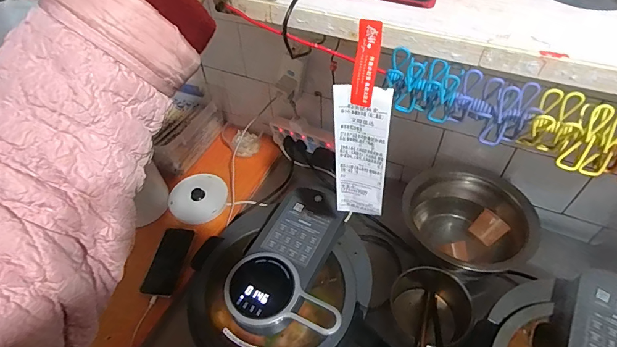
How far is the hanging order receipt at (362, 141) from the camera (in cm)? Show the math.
Edge pixels: (375, 86), (362, 214)
True size ≈ 13.7 cm
Apparent size = sqrt((375 - 362)^2 + (214 - 86)^2) = 129 px
Focal length ≈ 370 px
Distance = focal length * true size / apparent size = 370 * 13.7 / 129 = 39.3 cm
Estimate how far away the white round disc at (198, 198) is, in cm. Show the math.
Edge pixels: (168, 198), (227, 198)
True size ≈ 15.2 cm
Apparent size = 227 - 168 = 59 px
Distance = focal length * true size / apparent size = 370 * 15.2 / 59 = 95.3 cm
